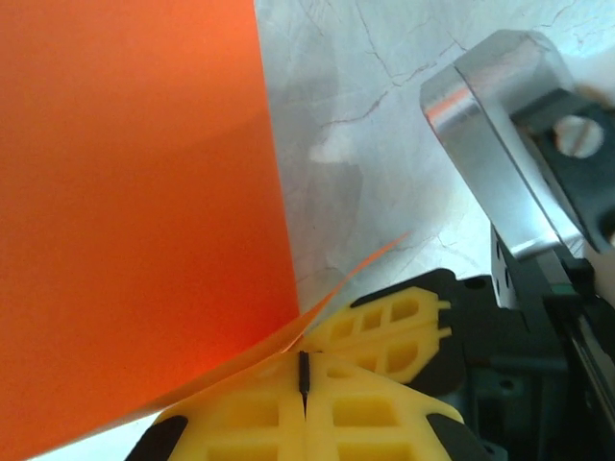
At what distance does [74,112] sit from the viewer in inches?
2.48

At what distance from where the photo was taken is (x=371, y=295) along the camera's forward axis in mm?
136

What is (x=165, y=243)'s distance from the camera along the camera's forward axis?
3.24 inches

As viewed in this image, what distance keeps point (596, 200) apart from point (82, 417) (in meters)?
0.111

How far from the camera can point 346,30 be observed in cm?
10.0

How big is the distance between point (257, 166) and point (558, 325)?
8.8 cm

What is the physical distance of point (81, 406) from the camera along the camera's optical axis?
8.2 centimetres

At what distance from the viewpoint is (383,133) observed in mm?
127

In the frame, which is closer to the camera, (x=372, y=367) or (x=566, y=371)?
(x=566, y=371)

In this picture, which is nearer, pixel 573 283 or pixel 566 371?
pixel 566 371

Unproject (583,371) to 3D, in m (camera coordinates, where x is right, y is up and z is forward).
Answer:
(0.064, -0.032, 0.085)

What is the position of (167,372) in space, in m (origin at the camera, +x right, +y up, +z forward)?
(-0.033, -0.035, 0.093)

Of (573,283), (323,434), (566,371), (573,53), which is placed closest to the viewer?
(323,434)

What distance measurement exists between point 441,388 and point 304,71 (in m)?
0.083

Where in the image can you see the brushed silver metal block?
(484,115)

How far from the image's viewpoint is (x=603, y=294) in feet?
0.322

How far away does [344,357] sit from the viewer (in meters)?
0.113

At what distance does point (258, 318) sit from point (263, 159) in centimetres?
4.7
